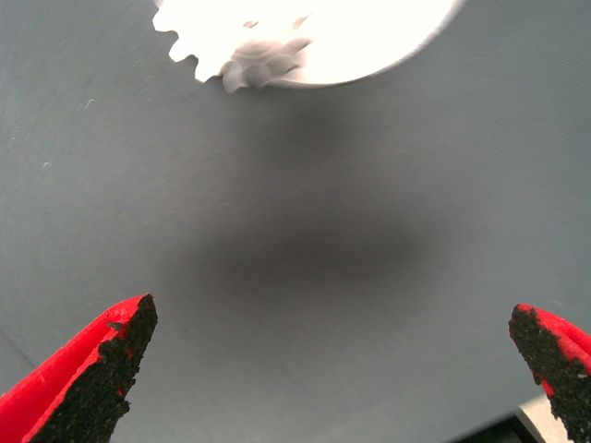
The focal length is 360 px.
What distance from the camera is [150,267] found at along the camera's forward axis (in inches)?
7.01

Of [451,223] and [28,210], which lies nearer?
[28,210]

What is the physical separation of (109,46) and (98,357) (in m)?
0.129

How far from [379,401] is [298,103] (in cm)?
19.2

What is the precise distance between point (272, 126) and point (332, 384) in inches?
6.27

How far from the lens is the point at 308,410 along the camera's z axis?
0.228 meters

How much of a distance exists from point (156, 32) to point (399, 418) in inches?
10.36

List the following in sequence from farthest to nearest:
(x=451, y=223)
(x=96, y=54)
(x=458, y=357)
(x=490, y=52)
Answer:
(x=458, y=357), (x=451, y=223), (x=490, y=52), (x=96, y=54)

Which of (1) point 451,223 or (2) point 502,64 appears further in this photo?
(1) point 451,223

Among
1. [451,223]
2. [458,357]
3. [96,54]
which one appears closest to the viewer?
[96,54]

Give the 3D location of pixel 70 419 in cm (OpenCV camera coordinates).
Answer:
(-4.1, 3.4, 6.3)

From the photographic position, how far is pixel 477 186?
193mm

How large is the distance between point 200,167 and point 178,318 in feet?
0.270

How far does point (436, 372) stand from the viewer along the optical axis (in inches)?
9.23

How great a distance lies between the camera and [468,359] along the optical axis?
0.235 metres

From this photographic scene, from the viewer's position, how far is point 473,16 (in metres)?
0.162

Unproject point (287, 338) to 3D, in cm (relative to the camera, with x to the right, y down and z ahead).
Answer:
(-0.8, 6.4, 20.7)

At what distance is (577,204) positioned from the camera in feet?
0.678

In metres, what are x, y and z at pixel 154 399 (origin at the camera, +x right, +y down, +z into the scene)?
(-0.084, 0.099, 0.205)

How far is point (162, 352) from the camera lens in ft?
0.643

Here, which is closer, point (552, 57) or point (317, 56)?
point (317, 56)

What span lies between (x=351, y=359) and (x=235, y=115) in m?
0.156

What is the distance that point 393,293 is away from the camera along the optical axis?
209mm
